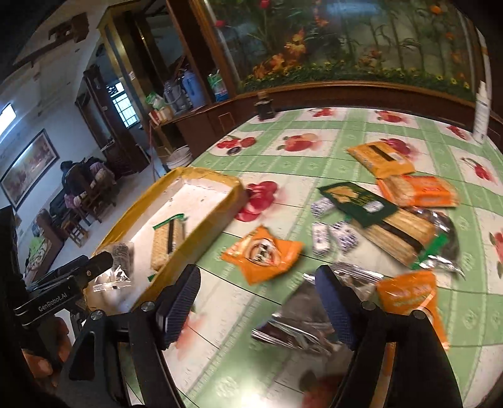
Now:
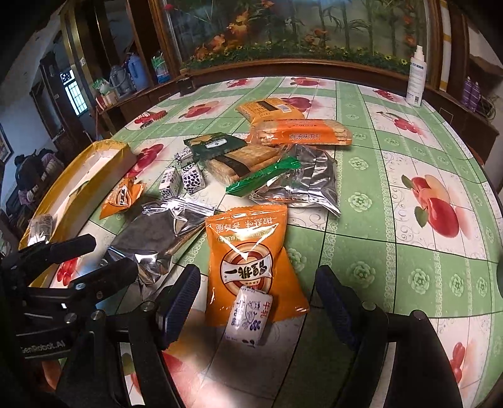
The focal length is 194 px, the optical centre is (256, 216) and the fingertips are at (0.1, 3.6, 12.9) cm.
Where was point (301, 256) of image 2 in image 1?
[440, 311]
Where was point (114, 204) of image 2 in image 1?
[252, 260]
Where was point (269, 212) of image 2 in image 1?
[426, 279]
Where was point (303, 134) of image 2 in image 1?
[431, 198]
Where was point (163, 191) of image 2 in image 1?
[320, 252]
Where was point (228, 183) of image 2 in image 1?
[407, 259]
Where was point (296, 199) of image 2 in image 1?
[441, 266]
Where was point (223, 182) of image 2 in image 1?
[386, 250]
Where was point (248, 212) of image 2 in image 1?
[412, 280]
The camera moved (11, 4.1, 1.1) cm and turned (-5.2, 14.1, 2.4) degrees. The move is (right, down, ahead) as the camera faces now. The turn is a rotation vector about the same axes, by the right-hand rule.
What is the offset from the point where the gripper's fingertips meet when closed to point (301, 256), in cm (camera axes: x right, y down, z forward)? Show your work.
In image 1: (440, 311)
Lens distortion: too large to triangulate
Estimated depth ≈ 13.2 cm
Right of the camera ≈ 3.2 cm
Down from the camera ≈ 2.9 cm
From the fingertips = (right, down, depth) − fingertips = (3.2, 2.9, 13.2) − (0.1, 3.6, 12.9) = (3.1, -0.7, 0.3) cm
Between the fingers? maybe
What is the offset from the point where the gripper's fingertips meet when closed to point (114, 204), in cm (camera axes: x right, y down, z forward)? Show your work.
In image 1: (252, 260)
Lens distortion: too large to triangulate
Estimated depth ≈ 16.6 cm
Right of the camera ≈ -15.2 cm
Down from the camera ≈ -1.2 cm
From the fingertips = (right, down, depth) − fingertips = (-15.2, -1.2, 16.6) − (0.1, 3.6, 12.9) = (-15.3, -4.8, 3.7) cm
Between the fingers? no
